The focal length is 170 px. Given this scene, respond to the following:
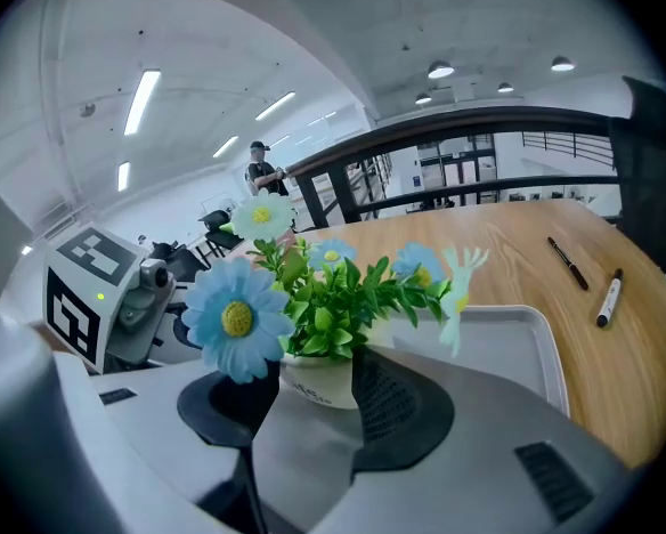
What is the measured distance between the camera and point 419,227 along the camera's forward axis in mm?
409

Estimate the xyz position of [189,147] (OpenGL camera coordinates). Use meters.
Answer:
(-4.591, 3.879, -3.828)

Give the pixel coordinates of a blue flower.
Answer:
(235, 317)

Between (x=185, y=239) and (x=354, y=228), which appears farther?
(x=185, y=239)

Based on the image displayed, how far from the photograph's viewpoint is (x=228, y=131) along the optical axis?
13.583ft

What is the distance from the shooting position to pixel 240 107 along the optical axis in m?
3.373

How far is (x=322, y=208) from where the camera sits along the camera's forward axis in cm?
72.3

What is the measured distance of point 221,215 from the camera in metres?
1.373

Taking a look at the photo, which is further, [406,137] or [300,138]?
[300,138]

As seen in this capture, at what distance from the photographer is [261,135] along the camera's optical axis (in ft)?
14.384

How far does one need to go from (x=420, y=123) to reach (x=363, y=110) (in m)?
4.695

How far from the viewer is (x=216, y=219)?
1300 mm

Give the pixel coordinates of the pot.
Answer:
[321,382]

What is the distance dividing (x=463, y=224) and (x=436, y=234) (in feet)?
0.269

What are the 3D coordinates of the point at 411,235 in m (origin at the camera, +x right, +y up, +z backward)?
(0.186, 0.073, -0.392)

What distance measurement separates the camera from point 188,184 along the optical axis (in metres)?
4.261

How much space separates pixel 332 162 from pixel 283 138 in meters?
5.459

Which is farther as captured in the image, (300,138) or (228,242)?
(300,138)

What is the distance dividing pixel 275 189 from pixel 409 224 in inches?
84.99
